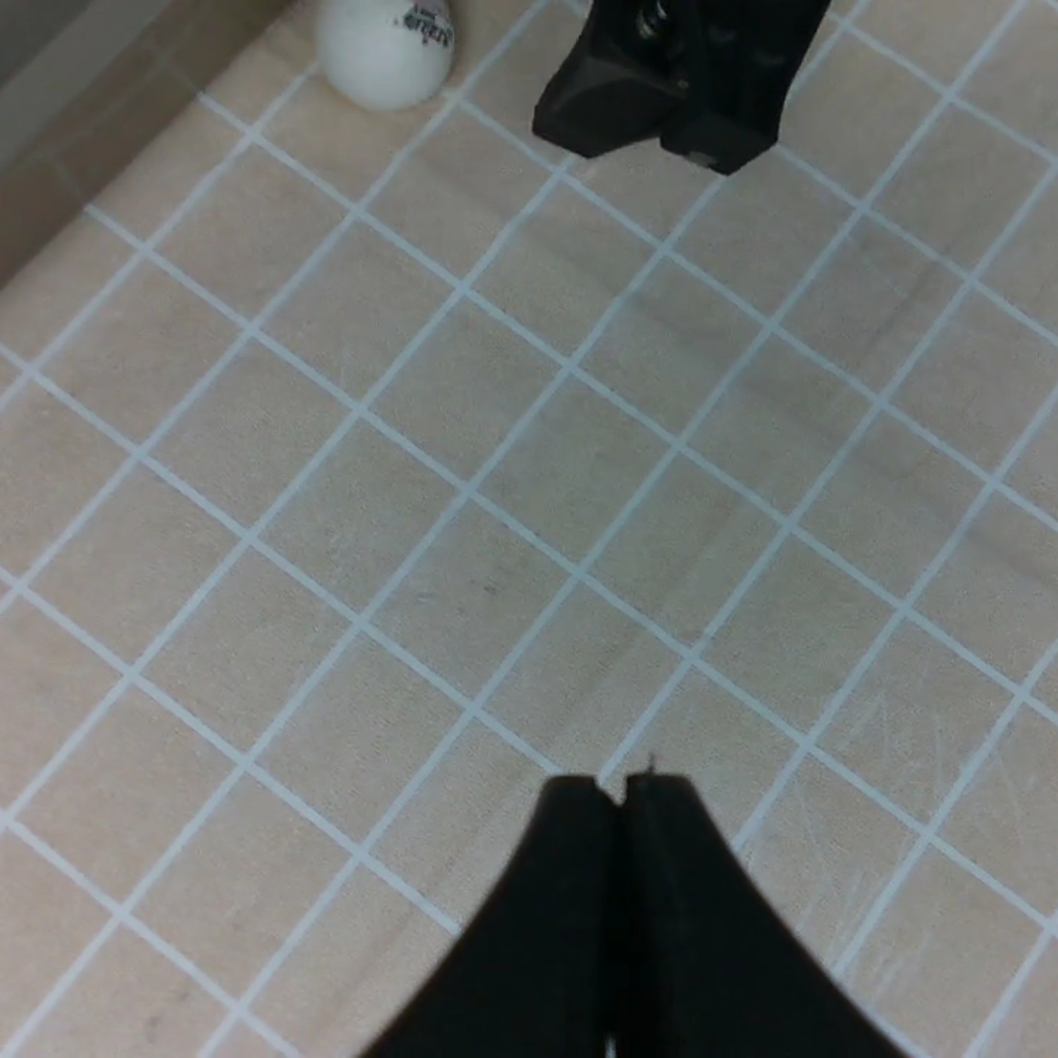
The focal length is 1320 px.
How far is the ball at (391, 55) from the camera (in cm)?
37.4
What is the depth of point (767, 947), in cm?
8.7
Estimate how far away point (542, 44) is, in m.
0.400
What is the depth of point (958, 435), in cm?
38.0
